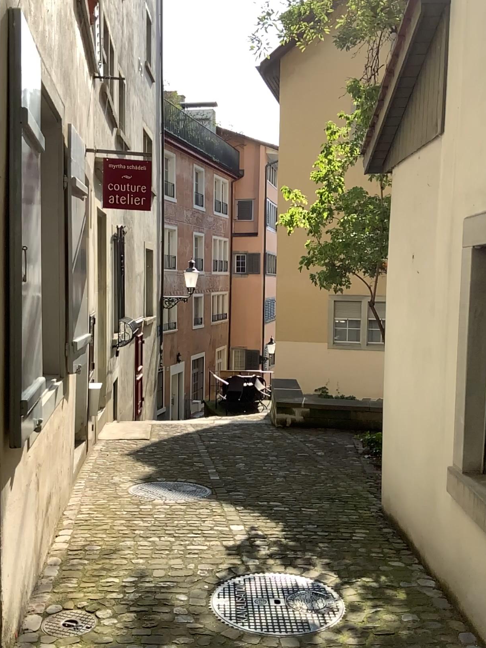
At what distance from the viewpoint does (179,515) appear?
4.69 meters

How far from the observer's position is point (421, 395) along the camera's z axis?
13.0 ft

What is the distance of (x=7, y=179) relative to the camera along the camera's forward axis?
251 centimetres

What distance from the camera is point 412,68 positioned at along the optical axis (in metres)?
4.26

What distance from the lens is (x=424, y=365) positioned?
392 centimetres

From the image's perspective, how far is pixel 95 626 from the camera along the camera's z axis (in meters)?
3.00

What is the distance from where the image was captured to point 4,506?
2675 mm

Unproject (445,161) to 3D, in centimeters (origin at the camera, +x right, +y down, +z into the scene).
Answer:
(113, -90, 355)

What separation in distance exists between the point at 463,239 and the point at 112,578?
103 inches

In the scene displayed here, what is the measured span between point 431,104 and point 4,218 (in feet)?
8.46

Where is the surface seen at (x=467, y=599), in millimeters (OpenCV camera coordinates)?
(1088, 1337, 3086)

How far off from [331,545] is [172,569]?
3.63ft

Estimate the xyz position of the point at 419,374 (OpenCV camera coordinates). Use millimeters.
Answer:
(1116, 319, 4049)

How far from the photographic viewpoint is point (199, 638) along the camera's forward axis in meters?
2.92

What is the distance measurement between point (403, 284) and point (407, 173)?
782 mm

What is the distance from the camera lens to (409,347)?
14.1ft

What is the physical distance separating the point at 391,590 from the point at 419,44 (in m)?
3.32
